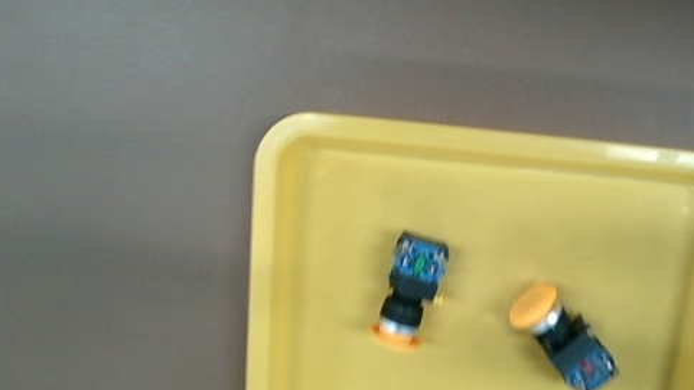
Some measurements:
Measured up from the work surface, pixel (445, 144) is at 0.028m.
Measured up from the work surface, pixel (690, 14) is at 0.000m.
